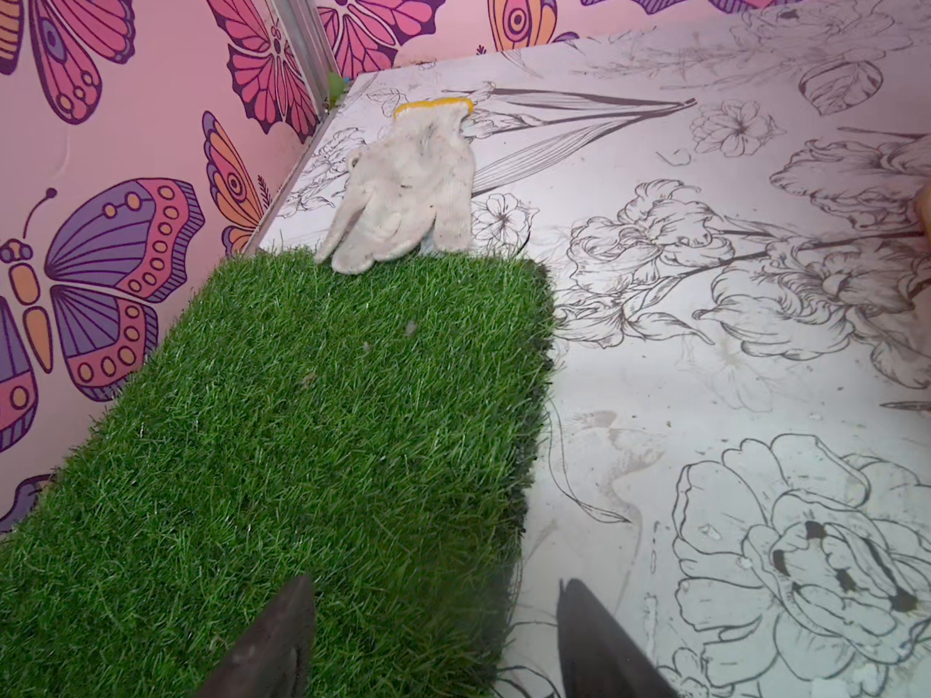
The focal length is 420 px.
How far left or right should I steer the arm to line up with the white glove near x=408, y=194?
left by 1.5 cm
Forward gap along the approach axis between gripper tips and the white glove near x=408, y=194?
29.6 cm
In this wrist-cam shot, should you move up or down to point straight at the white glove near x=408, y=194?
up
